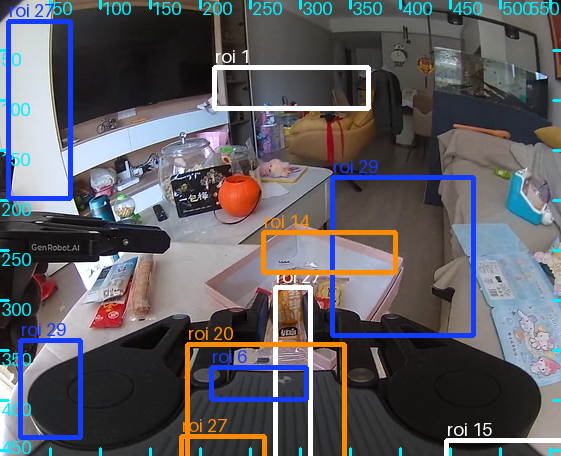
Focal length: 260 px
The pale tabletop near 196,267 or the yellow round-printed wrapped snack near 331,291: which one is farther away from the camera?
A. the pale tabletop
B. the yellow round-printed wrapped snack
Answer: A
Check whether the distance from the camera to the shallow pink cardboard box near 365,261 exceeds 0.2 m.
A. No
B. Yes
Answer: B
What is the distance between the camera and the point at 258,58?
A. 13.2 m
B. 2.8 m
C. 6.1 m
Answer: B
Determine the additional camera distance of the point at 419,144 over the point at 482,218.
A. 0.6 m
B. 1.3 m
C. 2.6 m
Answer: C
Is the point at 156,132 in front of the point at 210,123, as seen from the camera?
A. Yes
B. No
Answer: A
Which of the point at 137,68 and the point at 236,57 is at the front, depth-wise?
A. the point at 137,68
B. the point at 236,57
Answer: A
